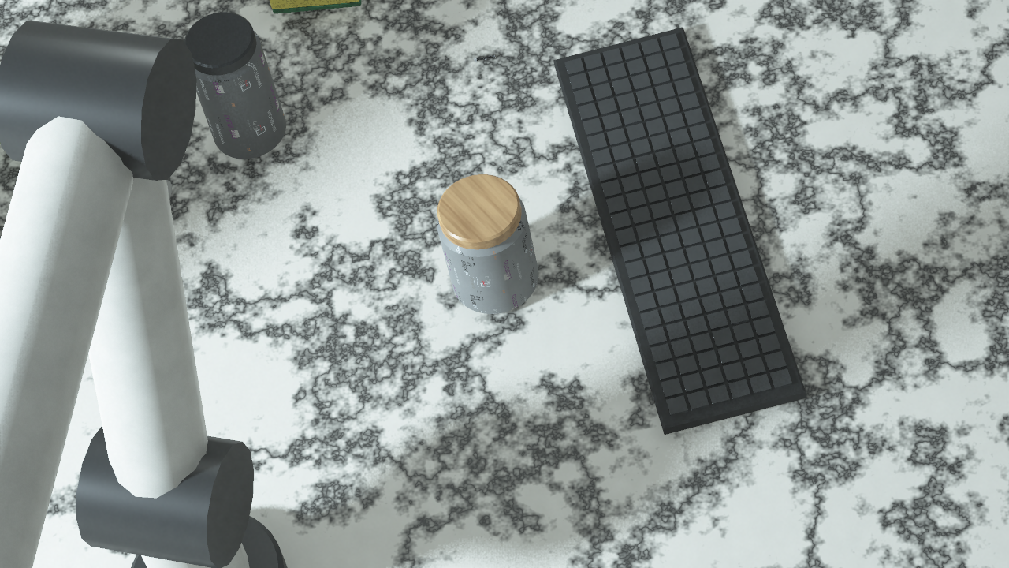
The keyboard @ (x=678, y=233) is at a depth of 2.6 m.
Judging by eye, point (x=568, y=83) is 2.7 m from the camera.
Going straight from the keyboard @ (x=678, y=233) to the jar @ (x=487, y=244) covers 0.2 m.
Seen from the camera, the jar @ (x=487, y=244) lies at a depth of 2.5 m.
